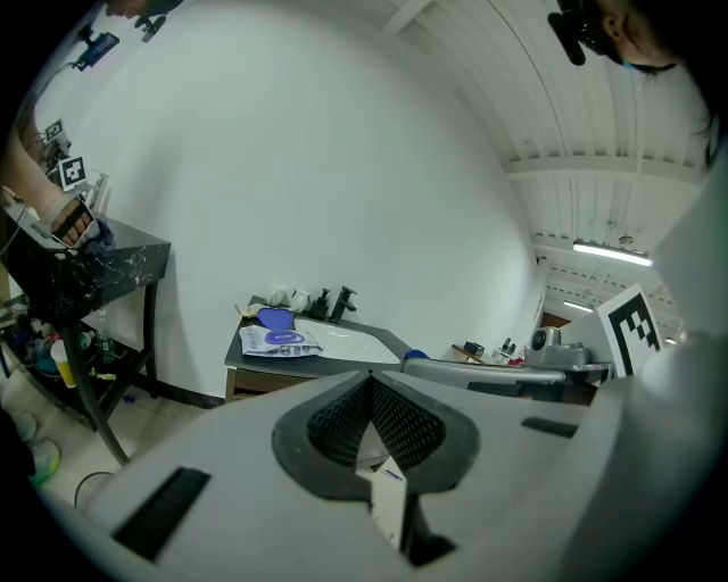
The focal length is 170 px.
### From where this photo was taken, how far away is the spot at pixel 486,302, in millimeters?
About 1628 mm.

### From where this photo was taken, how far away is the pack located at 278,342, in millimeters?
About 394 mm.

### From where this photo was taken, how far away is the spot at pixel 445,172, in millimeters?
About 967 mm.

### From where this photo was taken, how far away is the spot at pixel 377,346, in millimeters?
About 784 mm.

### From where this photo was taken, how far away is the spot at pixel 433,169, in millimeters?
About 921 mm.

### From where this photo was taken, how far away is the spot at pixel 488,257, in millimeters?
About 1442 mm.

